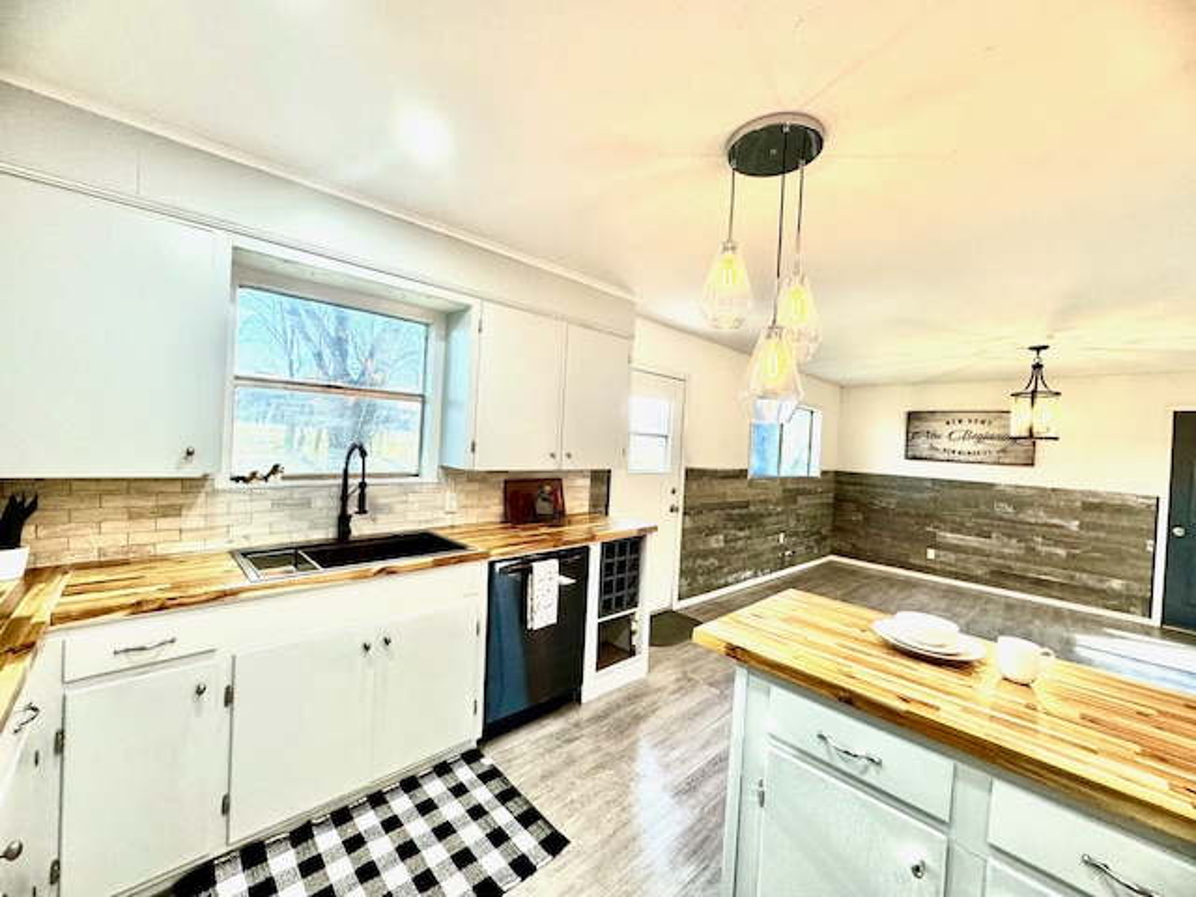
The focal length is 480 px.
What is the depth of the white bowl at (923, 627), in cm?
138.0
